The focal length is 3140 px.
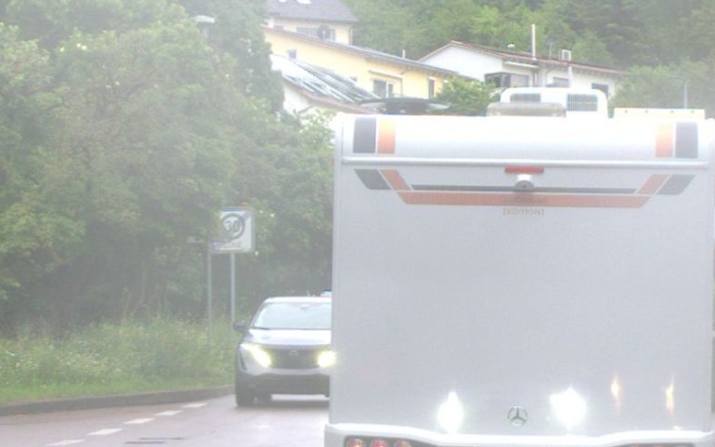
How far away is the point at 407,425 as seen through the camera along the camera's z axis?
1753cm

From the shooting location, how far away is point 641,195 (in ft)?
57.5

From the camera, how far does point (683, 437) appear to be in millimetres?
17459

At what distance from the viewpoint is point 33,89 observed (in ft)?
164

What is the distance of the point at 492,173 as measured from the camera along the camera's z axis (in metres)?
17.6

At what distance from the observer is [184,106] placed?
4956 cm

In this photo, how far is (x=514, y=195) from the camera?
17.6 m

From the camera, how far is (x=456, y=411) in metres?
17.6

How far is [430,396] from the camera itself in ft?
57.7
